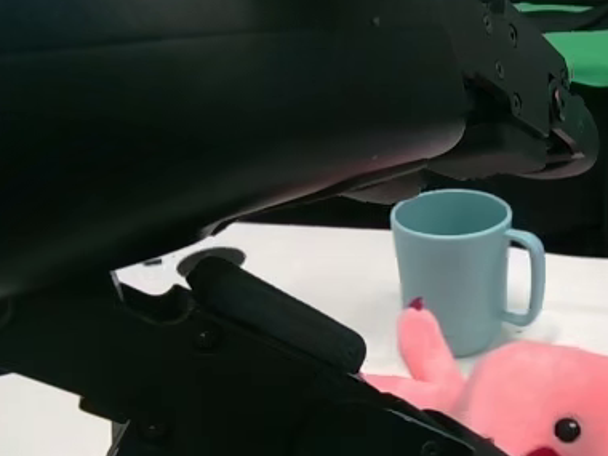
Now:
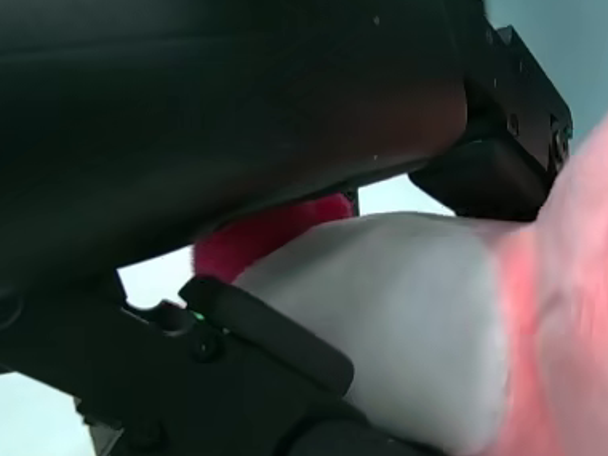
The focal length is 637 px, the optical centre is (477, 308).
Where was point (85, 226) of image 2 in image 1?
on the gripper
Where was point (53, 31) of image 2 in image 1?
on the gripper
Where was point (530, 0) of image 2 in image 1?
[422, 248]
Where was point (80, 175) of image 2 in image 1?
on the gripper
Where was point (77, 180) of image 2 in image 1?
on the gripper
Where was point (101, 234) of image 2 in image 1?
on the gripper
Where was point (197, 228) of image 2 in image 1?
on the gripper
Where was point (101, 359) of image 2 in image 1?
on the gripper
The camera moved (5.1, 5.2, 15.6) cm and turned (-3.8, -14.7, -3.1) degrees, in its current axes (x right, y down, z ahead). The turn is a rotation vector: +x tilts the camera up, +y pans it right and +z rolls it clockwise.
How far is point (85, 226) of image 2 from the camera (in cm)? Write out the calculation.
Match in image 1: it moves with the camera, so can't triangulate
Depth ≈ 6.1 cm
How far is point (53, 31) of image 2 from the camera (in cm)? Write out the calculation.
Match in image 1: it moves with the camera, so can't triangulate
Depth ≈ 5.3 cm
